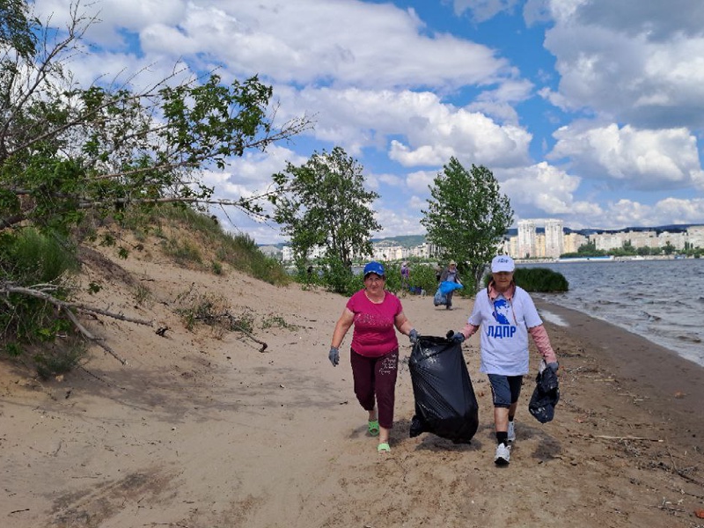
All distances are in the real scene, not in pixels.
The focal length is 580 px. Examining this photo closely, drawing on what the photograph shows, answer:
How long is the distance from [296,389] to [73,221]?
3.65 metres

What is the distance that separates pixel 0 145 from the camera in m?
5.49

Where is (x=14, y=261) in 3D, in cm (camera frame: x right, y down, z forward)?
(-367, -2, 649)

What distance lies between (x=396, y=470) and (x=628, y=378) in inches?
288

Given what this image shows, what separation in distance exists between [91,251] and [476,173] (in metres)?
22.8

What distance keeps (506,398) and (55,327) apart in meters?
4.13

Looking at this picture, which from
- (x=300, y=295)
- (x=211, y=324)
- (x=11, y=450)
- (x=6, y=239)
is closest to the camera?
(x=11, y=450)

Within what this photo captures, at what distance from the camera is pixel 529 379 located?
8849 millimetres

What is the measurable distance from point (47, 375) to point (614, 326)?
58.7 feet

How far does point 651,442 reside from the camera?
625 centimetres

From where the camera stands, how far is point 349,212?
26.6m

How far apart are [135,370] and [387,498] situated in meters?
3.96

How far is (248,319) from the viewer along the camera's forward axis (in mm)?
10726

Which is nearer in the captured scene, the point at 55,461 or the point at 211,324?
the point at 55,461

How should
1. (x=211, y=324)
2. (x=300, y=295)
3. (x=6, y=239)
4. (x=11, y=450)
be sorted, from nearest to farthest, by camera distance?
(x=11, y=450) < (x=6, y=239) < (x=211, y=324) < (x=300, y=295)

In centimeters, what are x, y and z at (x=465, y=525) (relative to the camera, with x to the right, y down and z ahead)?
(77, 177, 387)

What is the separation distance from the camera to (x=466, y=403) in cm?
508

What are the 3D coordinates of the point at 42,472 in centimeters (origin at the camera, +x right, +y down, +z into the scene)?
(-238, 160, 457)

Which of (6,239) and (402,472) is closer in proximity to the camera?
(402,472)

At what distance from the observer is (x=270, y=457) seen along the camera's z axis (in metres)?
5.39

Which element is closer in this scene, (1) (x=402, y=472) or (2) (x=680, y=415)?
(1) (x=402, y=472)

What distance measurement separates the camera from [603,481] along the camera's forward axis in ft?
15.0

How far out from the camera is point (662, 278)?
6290 cm
